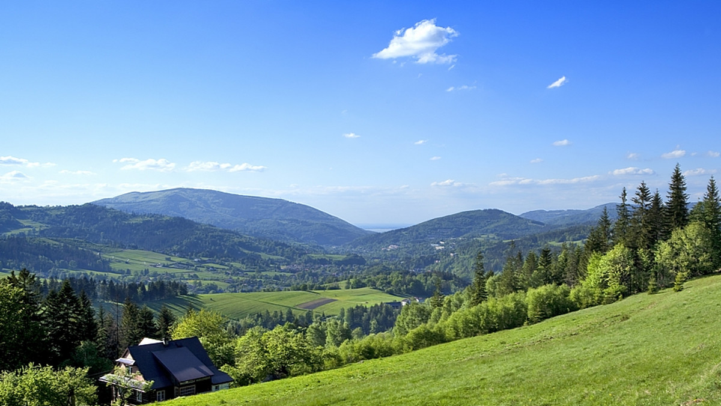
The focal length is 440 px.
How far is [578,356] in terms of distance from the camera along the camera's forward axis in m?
31.2

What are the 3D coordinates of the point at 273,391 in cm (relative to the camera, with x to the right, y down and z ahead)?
(-760, 1650, 3856)

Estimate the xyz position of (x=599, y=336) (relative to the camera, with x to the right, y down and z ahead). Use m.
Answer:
(21.36, 11.87, 39.28)

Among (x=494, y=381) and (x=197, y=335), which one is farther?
(x=197, y=335)

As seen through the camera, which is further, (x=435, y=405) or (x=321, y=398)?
(x=321, y=398)

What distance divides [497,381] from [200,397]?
89.3ft

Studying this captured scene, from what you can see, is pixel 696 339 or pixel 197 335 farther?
pixel 197 335

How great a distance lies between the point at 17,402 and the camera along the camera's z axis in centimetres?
3294

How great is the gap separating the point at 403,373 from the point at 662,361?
2001 cm

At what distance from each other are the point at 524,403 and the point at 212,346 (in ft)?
190

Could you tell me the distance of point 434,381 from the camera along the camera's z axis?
104 feet

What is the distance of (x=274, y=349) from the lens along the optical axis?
184ft

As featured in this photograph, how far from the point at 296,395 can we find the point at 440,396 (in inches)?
537

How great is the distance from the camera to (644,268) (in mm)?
74875

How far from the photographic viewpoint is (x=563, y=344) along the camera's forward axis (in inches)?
1526

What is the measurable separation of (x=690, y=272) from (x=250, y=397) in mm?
70329

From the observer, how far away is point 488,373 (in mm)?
31188

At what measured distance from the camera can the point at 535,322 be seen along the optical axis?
71375 mm

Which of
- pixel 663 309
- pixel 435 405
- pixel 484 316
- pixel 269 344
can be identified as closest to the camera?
pixel 435 405

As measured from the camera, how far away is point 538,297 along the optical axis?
2933 inches

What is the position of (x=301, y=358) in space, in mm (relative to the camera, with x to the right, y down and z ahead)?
(-7658, 20097, 56969)

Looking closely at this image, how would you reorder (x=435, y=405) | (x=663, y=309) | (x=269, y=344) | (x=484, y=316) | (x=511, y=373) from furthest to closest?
1. (x=484, y=316)
2. (x=269, y=344)
3. (x=663, y=309)
4. (x=511, y=373)
5. (x=435, y=405)

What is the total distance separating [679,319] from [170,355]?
185ft
